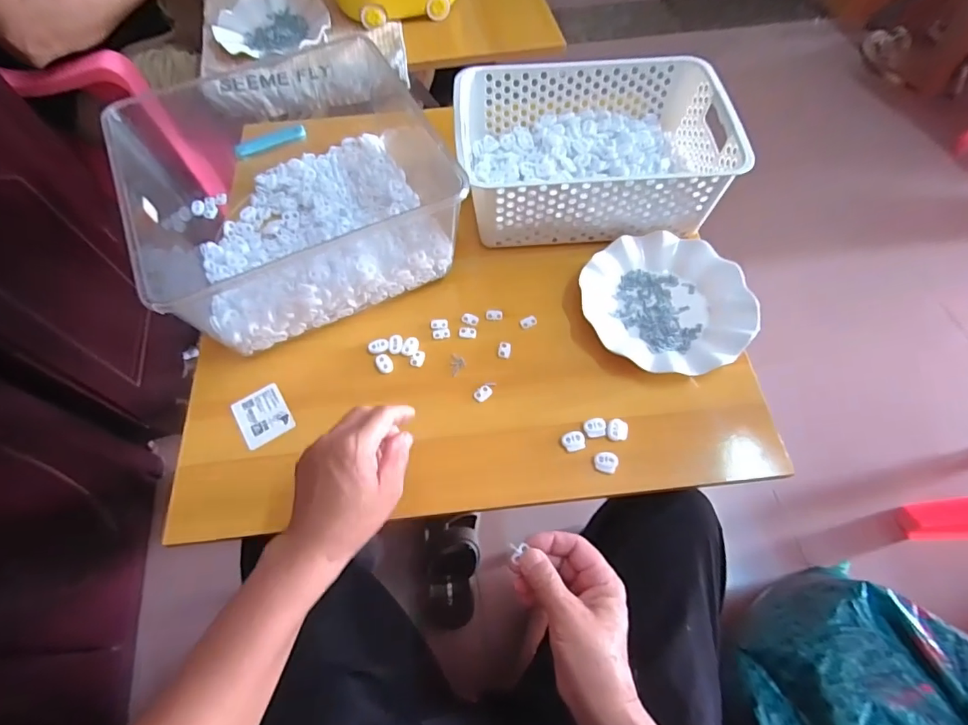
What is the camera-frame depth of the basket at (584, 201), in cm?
59.1
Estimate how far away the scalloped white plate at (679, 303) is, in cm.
54.7
